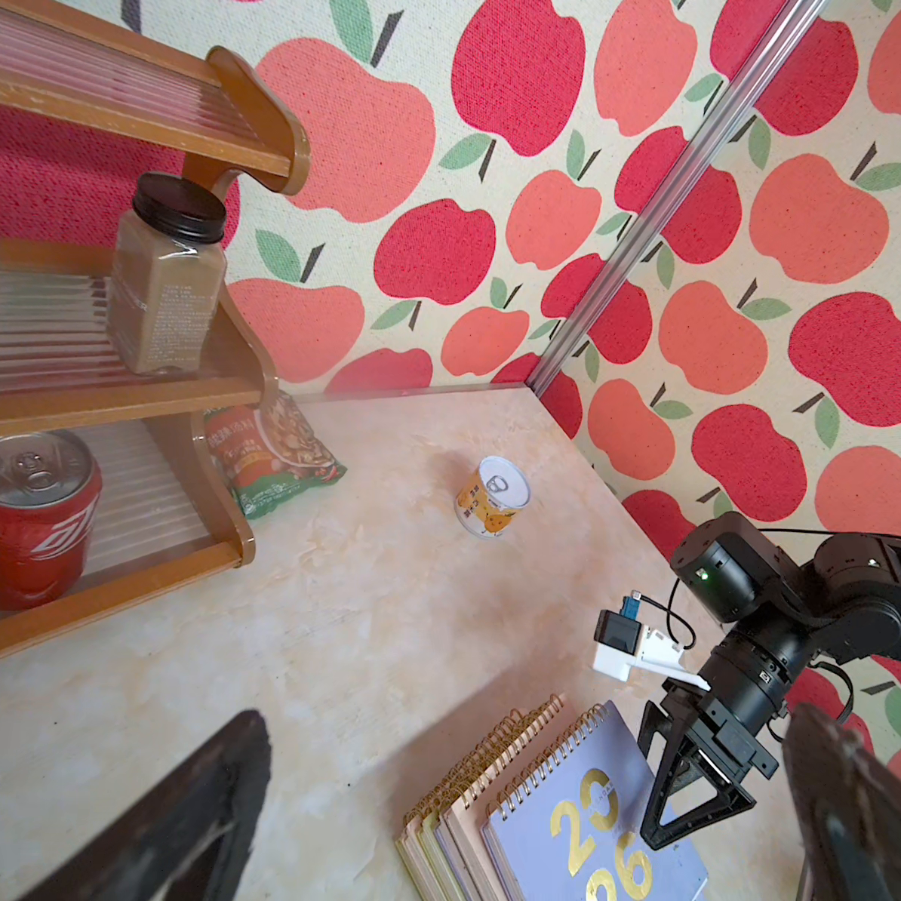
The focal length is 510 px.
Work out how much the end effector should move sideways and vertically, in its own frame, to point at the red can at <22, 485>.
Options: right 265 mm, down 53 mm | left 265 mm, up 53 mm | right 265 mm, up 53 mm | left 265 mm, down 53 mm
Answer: left 265 mm, down 53 mm
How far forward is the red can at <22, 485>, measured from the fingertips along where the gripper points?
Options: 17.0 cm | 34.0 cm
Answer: 17.0 cm
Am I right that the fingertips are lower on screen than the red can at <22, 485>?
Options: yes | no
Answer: yes
